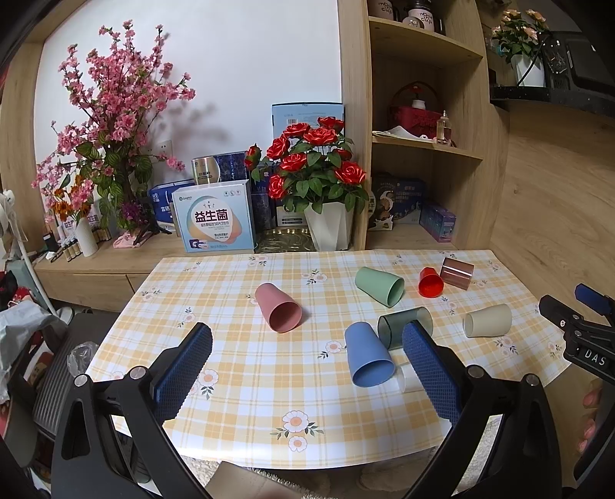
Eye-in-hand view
What's the distance to the green cup located at (379,286) from the camera position?
49.7 cm
Say the depth of the spot at (172,346).
40.9 cm
Measured from the camera, is the red cup located at (431,282) farther than the spot at (403,181)?
no
Do you think the blue cup located at (368,360) or the beige cup located at (487,321) is closer to the camera?
the blue cup
Which has the larger distance to the camera, the printed box located at (213,221) or the checked tablecloth located at (238,369)?
the printed box
Which of the spot at (276,350) and the spot at (326,397) is at the front, depth-wise?
the spot at (326,397)
